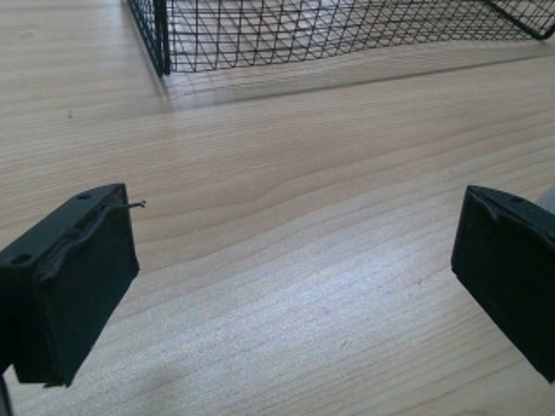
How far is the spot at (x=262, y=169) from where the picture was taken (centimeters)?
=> 20.1 cm.
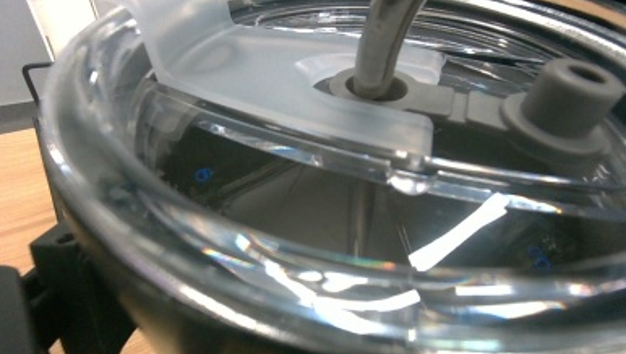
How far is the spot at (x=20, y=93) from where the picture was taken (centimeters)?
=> 146.3 cm.
